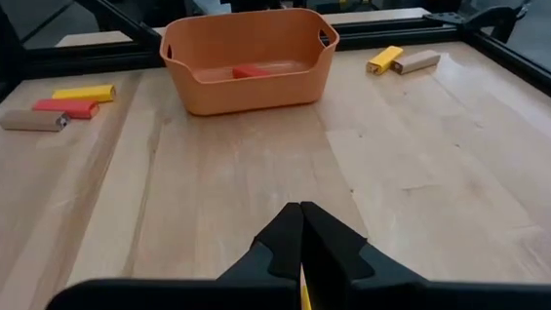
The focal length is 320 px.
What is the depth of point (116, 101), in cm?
42.2
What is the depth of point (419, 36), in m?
0.519
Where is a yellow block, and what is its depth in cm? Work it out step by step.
Pixel: (101, 94)
Opposite edges: (56, 99), (115, 92)
Size in the image = sqrt((115 - 56)^2 + (99 - 92)^2) = 59 px
Actual size ≈ 7.4 cm
Depth = focal length * actual size / size in the image = 320 * 7.4 / 59 = 40.1 cm
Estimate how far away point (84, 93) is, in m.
0.415
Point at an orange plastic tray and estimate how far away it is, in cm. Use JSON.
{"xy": [264, 39], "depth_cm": 45.1}
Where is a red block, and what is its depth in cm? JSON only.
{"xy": [80, 108], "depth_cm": 38.8}
